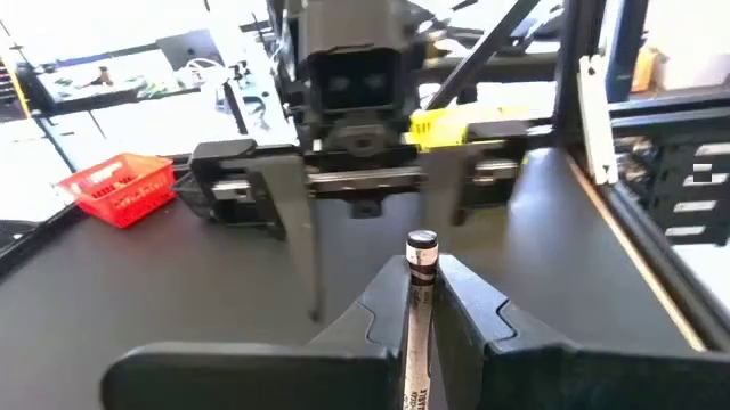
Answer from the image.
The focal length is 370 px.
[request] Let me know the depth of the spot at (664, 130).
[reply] 0.462 m from the camera.
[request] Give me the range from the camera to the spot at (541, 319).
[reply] Roughly 0.279 m.
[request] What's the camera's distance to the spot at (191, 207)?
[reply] The camera is 0.481 m from the spot at (191, 207).
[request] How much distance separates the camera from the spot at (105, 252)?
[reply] Approximately 0.470 m.
